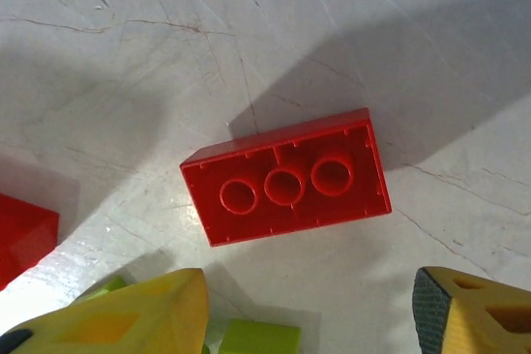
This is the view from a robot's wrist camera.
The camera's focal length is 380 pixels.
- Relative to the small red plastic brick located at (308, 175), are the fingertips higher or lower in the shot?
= lower
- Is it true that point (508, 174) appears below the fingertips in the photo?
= no
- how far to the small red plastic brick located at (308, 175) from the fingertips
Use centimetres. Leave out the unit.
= 4.1
